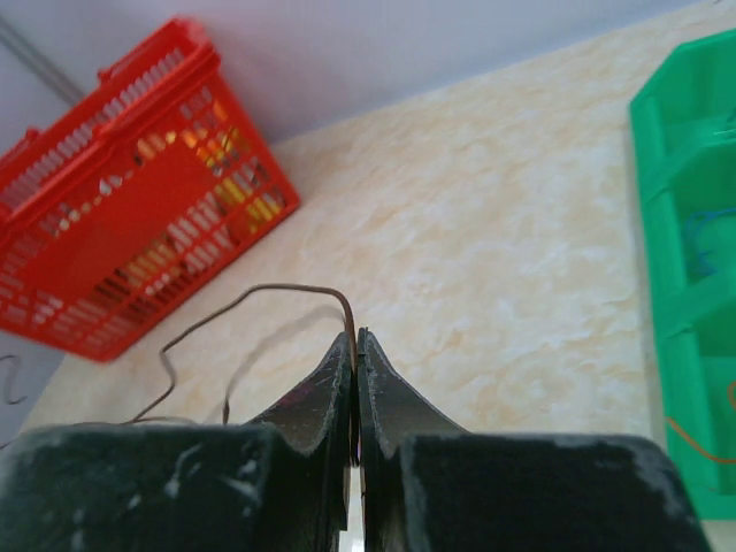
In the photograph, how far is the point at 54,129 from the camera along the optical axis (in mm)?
691

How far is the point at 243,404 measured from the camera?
1.588 ft

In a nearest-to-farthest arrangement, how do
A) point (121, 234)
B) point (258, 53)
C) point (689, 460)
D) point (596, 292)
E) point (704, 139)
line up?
point (689, 460), point (704, 139), point (596, 292), point (121, 234), point (258, 53)

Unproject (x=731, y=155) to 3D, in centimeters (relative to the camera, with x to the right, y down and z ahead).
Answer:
(25.2, -8.6, 30.8)

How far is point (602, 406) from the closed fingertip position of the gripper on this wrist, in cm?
24.8

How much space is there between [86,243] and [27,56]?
1.642 ft

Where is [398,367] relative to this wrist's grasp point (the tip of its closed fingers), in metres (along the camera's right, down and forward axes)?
(0.032, 0.061, 0.268)

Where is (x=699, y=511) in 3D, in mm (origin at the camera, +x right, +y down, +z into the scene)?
(171, 119, 229)

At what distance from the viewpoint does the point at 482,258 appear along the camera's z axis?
445 mm

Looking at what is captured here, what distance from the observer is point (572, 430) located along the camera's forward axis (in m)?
0.317

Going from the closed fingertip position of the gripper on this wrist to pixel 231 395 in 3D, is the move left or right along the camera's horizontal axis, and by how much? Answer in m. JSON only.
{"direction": "left", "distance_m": 0.148}

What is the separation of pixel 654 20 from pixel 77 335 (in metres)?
0.828

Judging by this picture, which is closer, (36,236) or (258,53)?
(36,236)

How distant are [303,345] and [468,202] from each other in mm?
240

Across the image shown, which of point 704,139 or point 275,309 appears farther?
point 275,309

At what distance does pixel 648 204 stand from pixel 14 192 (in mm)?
868

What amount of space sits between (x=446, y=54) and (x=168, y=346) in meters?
0.568

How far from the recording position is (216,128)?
0.526 metres

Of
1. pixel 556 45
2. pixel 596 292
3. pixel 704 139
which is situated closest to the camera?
pixel 704 139

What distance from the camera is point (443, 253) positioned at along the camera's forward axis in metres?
0.473

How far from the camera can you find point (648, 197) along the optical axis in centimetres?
35.4

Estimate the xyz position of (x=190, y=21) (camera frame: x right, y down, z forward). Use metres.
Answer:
(-0.236, -0.344, 0.593)

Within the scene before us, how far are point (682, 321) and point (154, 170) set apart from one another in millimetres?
527

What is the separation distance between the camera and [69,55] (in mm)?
792

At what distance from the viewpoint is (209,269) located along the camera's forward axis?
638 millimetres

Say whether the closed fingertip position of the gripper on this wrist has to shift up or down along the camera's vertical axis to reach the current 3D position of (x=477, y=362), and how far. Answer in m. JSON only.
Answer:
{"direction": "down", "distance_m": 0.050}
